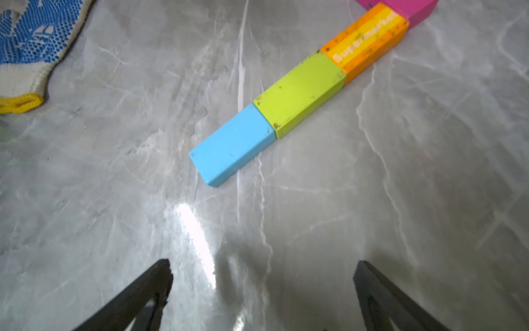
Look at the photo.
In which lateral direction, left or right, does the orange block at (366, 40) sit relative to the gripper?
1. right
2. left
1
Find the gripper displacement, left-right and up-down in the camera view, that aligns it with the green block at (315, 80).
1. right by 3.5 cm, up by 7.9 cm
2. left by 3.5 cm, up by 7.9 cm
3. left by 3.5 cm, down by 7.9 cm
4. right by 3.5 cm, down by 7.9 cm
1
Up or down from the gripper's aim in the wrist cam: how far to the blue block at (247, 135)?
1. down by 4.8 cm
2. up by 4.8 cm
2
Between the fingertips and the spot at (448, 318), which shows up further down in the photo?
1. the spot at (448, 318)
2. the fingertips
1
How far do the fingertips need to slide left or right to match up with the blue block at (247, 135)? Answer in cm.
left by 1.2 cm
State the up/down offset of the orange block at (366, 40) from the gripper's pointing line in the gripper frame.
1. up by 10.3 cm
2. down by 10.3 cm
1
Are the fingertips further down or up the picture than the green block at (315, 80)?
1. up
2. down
2
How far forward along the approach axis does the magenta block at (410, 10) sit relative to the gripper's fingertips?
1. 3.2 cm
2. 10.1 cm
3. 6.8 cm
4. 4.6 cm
2
